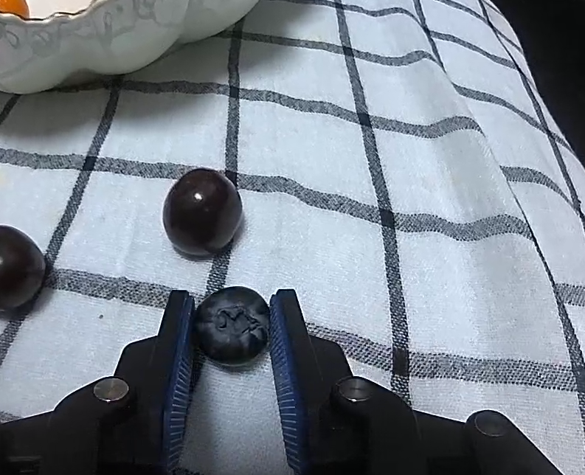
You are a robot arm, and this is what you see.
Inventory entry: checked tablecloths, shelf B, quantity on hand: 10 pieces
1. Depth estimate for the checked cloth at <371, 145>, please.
The checked cloth at <371, 145> appears at a camera distance of 0.18 m.
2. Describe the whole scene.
A black two-fingered gripper reaches around a small dark round item on a white cloth with dark checked lines. Two more dark, shiny round items lie nearby, and part of a white scalloped bowl with something orange in it shows at the top left.
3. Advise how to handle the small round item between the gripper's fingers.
Grip it gently to avoid crushing it.
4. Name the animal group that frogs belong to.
Frogs are amphibians.
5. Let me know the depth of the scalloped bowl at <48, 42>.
The photo places the scalloped bowl at <48, 42> at a depth of 0.14 m.
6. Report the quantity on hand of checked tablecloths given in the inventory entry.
The quantity on hand is 10 pieces.
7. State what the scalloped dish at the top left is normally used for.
Holding or serving food.
